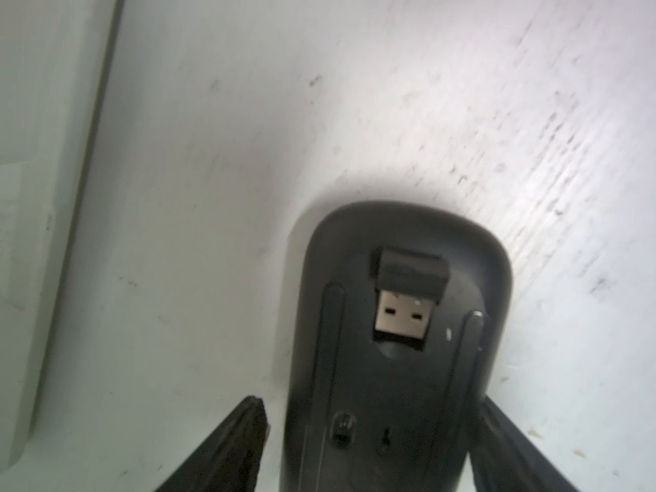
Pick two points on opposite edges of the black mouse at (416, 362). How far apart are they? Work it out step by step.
Real size: about 5.2 cm
Edges: (293, 346), (491, 372)
Apparent size = sqrt((491 - 293)^2 + (372 - 346)^2) = 200 px
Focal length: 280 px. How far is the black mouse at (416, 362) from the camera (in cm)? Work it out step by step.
Distance = focal length * real size / apparent size = 280 * 5.2 / 200 = 7.3 cm
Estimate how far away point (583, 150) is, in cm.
7.4
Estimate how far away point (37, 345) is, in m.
0.11
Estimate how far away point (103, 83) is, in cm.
8.5
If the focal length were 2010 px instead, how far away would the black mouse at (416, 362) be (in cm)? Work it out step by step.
Distance = focal length * real size / apparent size = 2010 * 5.2 / 200 = 52.3 cm
